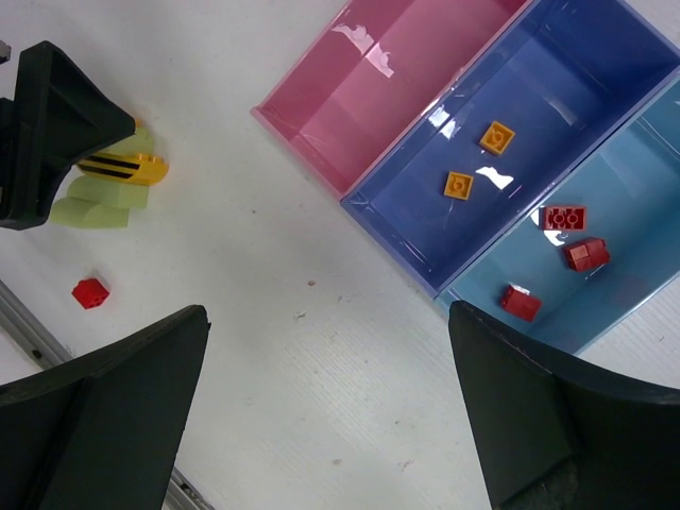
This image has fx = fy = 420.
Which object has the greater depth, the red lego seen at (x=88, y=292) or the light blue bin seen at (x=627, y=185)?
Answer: the red lego
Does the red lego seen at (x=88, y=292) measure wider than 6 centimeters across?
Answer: no
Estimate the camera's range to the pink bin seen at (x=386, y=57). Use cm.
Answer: 28.9 centimeters
